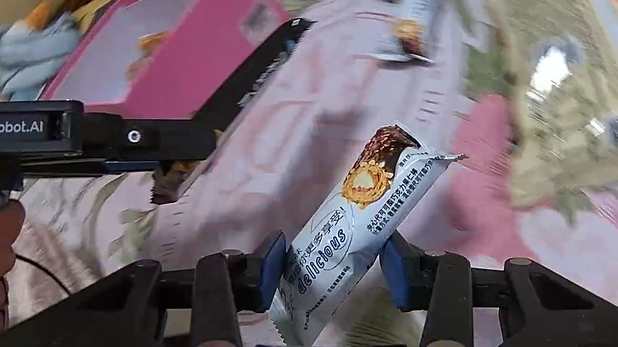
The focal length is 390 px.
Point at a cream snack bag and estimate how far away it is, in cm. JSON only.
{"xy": [334, 251], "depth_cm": 12.3}
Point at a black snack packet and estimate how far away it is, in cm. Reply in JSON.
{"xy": [226, 105], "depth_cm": 17.9}
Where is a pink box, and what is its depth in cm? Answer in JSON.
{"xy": [218, 9], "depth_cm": 32.6}
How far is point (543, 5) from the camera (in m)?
0.207
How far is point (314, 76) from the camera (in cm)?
33.6
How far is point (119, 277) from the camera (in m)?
0.077
